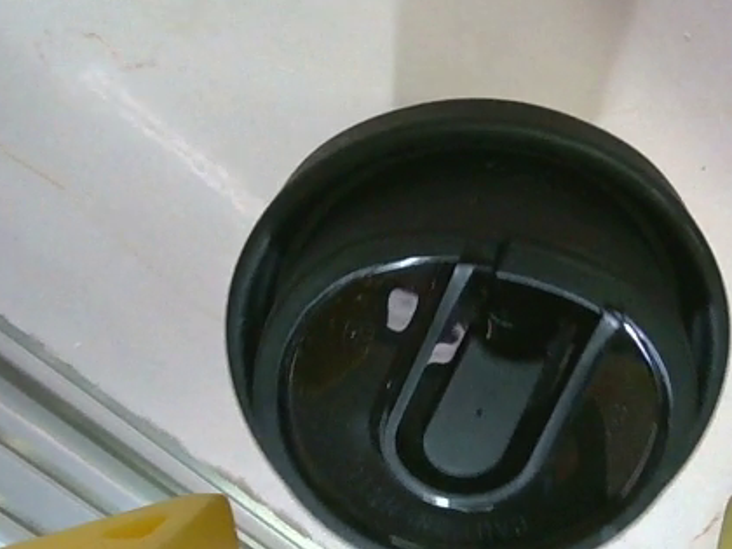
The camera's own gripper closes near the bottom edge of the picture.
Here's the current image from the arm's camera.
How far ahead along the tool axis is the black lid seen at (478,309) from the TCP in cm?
1.7

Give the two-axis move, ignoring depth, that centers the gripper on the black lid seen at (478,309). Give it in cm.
0.0 left, 2.5 up

